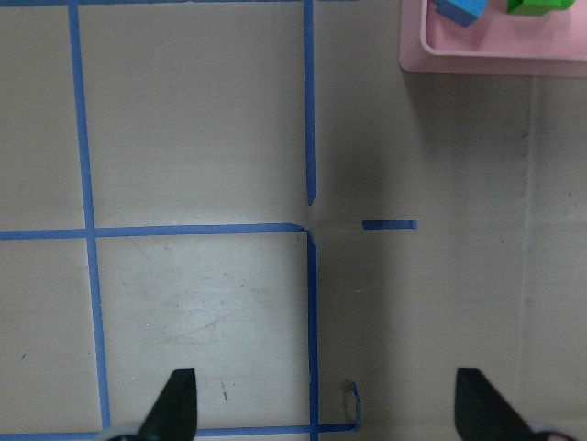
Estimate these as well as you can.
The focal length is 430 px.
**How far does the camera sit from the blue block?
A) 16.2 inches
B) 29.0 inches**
A)

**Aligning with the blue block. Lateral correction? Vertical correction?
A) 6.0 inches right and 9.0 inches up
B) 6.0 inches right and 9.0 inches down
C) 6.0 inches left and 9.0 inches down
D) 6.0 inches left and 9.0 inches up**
A)

